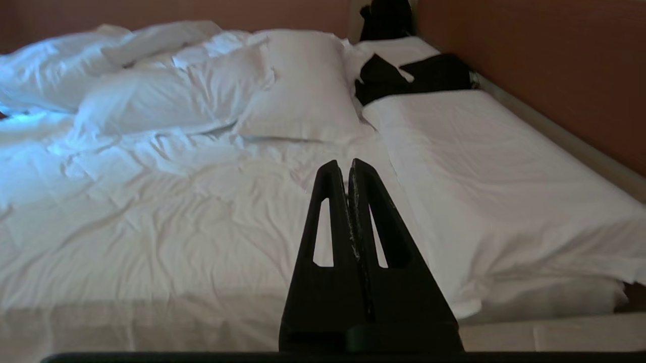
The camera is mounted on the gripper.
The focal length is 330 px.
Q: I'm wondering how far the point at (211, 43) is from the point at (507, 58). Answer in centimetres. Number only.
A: 143.8
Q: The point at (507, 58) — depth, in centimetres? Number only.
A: 111.4
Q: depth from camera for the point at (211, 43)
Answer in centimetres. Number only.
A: 176.2
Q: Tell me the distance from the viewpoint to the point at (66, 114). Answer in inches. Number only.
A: 55.2
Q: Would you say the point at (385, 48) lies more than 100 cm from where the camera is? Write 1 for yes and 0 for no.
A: 1
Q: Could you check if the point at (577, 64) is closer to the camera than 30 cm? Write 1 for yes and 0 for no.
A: 0
